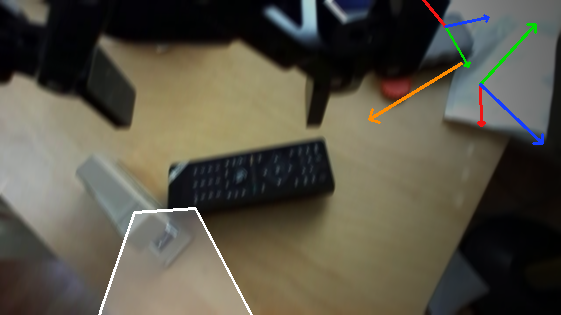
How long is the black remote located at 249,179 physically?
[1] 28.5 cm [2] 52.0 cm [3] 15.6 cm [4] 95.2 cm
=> 3
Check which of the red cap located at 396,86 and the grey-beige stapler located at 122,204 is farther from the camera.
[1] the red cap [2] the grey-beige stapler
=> 1
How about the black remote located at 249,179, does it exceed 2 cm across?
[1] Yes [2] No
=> 1
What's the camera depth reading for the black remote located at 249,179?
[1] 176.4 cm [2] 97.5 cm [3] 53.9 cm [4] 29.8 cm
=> 4
